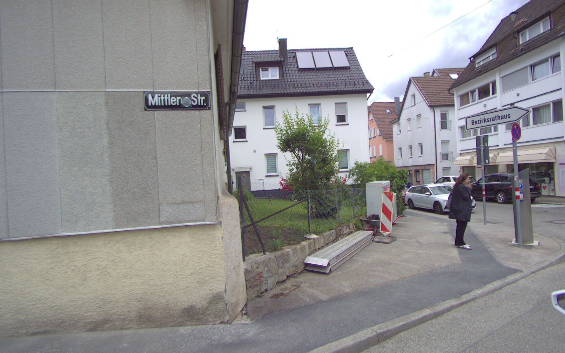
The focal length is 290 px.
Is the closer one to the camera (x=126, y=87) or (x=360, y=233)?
(x=126, y=87)

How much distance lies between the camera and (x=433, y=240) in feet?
24.1

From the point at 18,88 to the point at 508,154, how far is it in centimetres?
2563

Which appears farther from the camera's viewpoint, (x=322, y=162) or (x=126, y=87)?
(x=322, y=162)

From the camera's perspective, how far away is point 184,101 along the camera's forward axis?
2751 millimetres

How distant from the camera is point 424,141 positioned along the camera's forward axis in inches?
1277

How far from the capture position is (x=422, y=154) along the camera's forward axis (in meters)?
33.1

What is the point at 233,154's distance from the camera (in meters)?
18.7

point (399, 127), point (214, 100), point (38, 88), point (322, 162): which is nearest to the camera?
point (38, 88)

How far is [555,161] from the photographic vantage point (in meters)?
18.0

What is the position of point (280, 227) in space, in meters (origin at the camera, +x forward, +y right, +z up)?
(6.02, -0.08, -0.98)

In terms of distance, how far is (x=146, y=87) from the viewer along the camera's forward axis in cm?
272

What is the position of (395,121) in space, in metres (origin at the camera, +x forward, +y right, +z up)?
(39.37, 15.11, 7.50)

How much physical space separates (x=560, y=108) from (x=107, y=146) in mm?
23426

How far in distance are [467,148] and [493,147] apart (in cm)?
292

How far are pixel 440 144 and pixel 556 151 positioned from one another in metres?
14.4

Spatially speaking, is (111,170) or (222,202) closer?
(111,170)

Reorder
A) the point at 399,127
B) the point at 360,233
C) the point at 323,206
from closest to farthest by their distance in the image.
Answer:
the point at 360,233
the point at 323,206
the point at 399,127

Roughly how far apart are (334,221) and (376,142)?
42.2m

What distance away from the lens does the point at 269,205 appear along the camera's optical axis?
10.2m

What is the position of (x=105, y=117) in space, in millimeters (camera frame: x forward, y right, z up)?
(2662, -1649, 538)

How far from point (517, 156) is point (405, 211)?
36.4 ft

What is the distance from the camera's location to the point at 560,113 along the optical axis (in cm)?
1721
